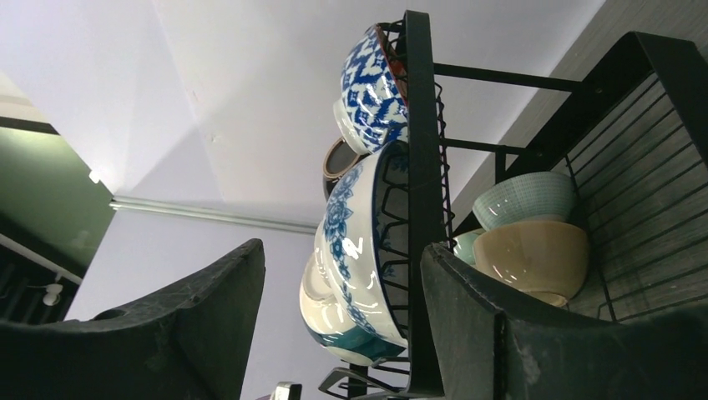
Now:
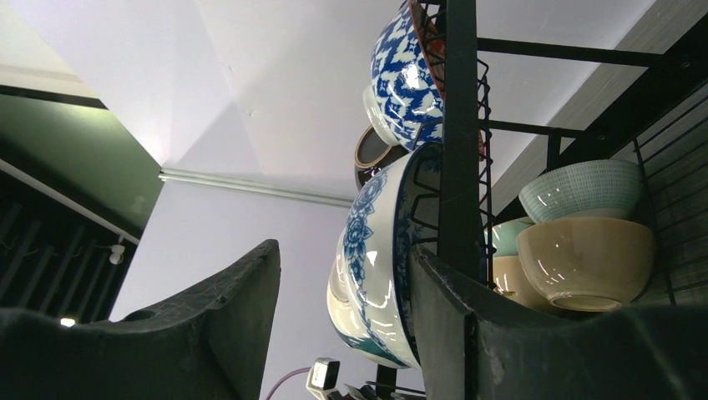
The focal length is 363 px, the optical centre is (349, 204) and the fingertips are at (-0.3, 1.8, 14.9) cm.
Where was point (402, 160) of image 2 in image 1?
[373, 155]
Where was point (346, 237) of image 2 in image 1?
[327, 220]
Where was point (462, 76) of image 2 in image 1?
[423, 88]
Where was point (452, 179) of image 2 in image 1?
[418, 171]
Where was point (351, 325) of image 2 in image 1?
[324, 324]
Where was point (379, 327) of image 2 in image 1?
[364, 308]
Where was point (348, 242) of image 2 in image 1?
[329, 225]
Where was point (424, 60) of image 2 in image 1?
[390, 73]
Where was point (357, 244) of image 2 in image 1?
[338, 225]
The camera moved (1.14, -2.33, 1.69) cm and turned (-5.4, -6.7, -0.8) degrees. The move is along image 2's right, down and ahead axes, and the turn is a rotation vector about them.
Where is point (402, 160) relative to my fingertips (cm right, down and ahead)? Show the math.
In image 1: (373, 155)
Lens distortion: small
Corrected for the turn = (373, 155) rotated by (5.4, 6.7, 0.8) degrees = (418, 119)
Disparity in y = 119 - 160 = -41 px
Pixels from centre = 119 - 204 = -85 px
Depth = (focal length * move down - pixels from centre * move ahead) / disparity = (363 * (-2.33) - (-85) * 1.69) / (-41) = (-845.79 - (-143.65)) / (-41) = -702.14 / (-41) = 17.1 cm
Right of the camera = (x - centre x) * depth / focal length = (402 - 349) * 17.1 / 363 = 2.5 cm
Down from the camera = (y - centre y) * depth / focal length = (160 - 204) * 17.1 / 363 = -2.1 cm
Offset = (right, down, depth) - fingertips = (2.5, -2.1, 17.1) - (-0.3, 1.8, 14.9) = (2.8, -3.9, 2.2) cm
Between the fingers? no
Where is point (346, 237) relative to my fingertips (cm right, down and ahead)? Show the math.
In image 1: (327, 220)
Lens distortion: small
Corrected for the turn = (327, 220) rotated by (5.4, 6.7, 0.8) degrees = (370, 186)
Disparity in y = 186 - 237 = -51 px
Pixels from centre = 186 - 204 = -18 px
Depth = (focal length * move down - pixels from centre * move ahead) / disparity = (363 * (-2.33) - (-18) * 1.69) / (-51) = (-845.79 - (-30.42)) / (-51) = -815.37 / (-51) = 16.0 cm
Right of the camera = (x - centre x) * depth / focal length = (346 - 349) * 16.0 / 363 = -0.1 cm
Down from the camera = (y - centre y) * depth / focal length = (237 - 204) * 16.0 / 363 = 1.5 cm
Offset = (right, down, depth) - fingertips = (-0.1, 1.5, 16.0) - (-0.3, 1.8, 14.9) = (0.2, -0.3, 1.1) cm
Between the fingers? maybe
